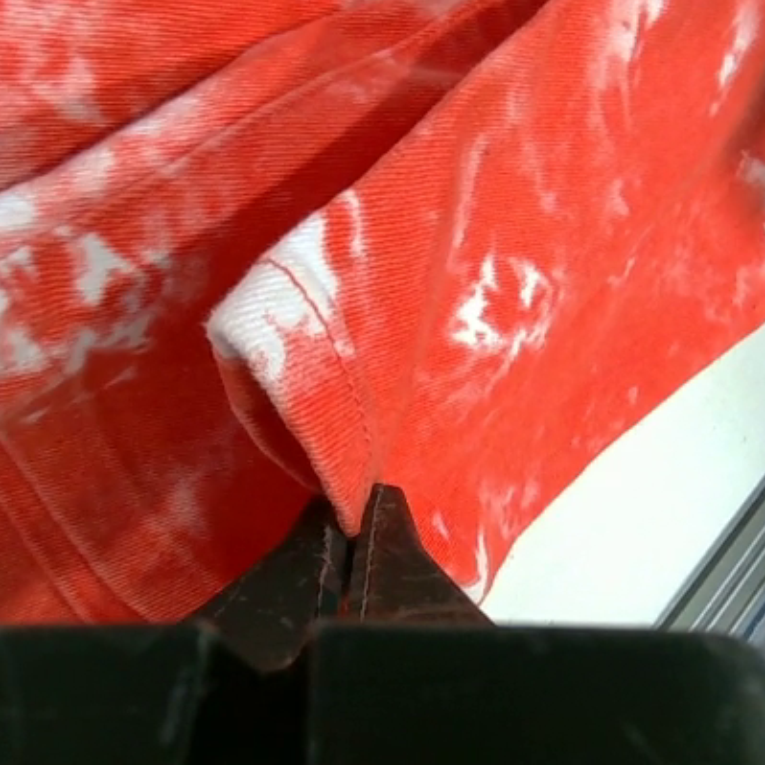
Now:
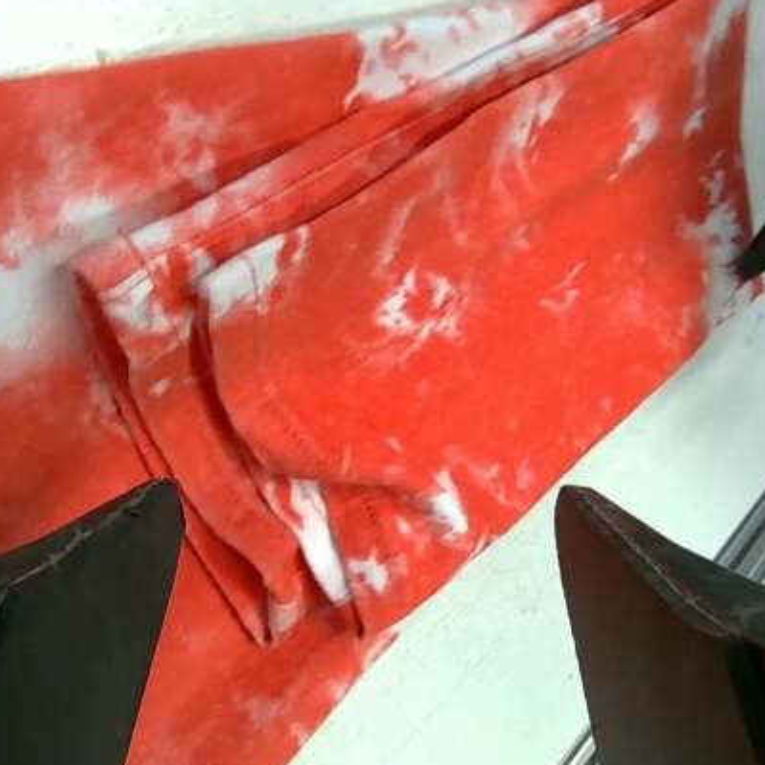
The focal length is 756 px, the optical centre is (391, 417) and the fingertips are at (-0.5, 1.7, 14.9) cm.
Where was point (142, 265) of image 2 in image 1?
out of view
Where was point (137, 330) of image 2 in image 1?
out of view
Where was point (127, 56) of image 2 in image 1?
out of view
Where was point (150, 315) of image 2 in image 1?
[8, 348]
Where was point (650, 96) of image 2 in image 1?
out of view
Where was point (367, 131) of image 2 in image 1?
[345, 42]
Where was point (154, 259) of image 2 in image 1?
[7, 257]
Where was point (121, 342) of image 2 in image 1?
out of view
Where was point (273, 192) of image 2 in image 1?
[205, 135]
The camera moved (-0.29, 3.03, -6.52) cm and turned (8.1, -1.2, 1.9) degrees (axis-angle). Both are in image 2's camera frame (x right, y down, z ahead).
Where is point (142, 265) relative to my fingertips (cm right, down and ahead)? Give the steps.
In image 1: out of view, so can't triangulate
Depth ≈ 18.0 cm
Right of the camera = (x − centre x) × depth ÷ focal length = (142 − 391) × 18.0 ÷ 756 = -5.9 cm
Down from the camera = (y − centre y) × depth ÷ focal length = (265 − 417) × 18.0 ÷ 756 = -3.6 cm
Offset = (right, down, depth) − fingertips = (-5.9, -3.6, 18.0) − (-0.5, 1.7, 14.9) = (-5.4, -5.3, 3.1) cm
Is that point where the fingertips would close? no
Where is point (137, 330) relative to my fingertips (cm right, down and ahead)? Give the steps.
In image 1: out of view, so can't triangulate
Depth ≈ 18.2 cm
Right of the camera = (x − centre x) × depth ÷ focal length = (137 − 391) × 18.2 ÷ 756 = -6.1 cm
Down from the camera = (y − centre y) × depth ÷ focal length = (330 − 417) × 18.2 ÷ 756 = -2.1 cm
Offset = (right, down, depth) − fingertips = (-6.1, -2.1, 18.2) − (-0.5, 1.7, 14.9) = (-5.6, -3.8, 3.3) cm
Is that point where the fingertips would close? no
